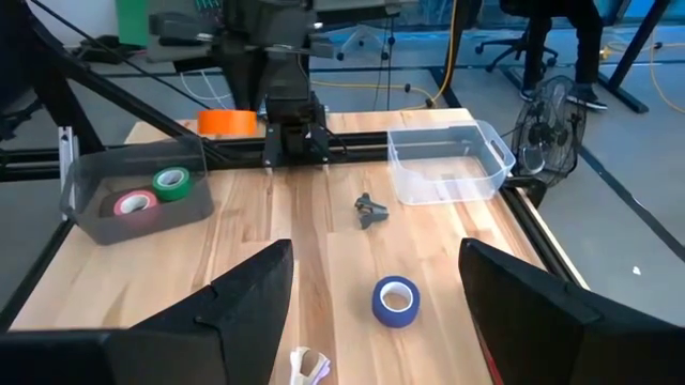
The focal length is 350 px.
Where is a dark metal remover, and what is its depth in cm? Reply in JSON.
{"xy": [368, 210], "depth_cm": 57.1}
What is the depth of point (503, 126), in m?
2.441
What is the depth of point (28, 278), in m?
0.479
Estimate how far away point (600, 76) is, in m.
3.093
